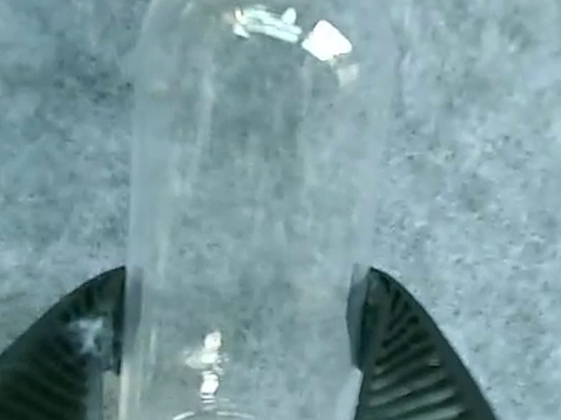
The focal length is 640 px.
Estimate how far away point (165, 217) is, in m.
0.12
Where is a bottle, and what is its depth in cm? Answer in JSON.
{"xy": [264, 73], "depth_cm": 11.9}
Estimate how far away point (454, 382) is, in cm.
9.2
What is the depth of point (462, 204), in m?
0.14
